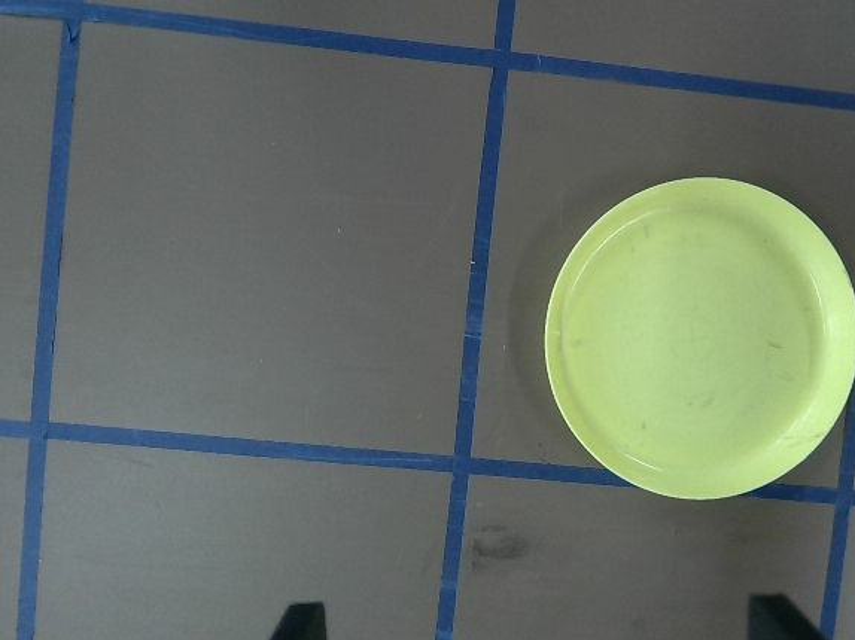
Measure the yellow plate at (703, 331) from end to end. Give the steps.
True size ≈ 18.3 cm
Endpoints: (651, 490), (752, 186)
Size in the image = √((752 − 651)² + (490 − 186)²) = 320 px
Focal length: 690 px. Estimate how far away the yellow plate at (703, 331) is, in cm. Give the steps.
Distance from the camera = focal length × true size / size in the image = 690 × 18.3 / 320 = 39.5 cm
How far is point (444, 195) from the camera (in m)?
0.397
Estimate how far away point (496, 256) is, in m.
0.401
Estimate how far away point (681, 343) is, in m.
0.407
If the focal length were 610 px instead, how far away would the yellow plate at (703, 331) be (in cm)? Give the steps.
Distance from the camera = focal length × true size / size in the image = 610 × 18.3 / 320 = 34.9 cm
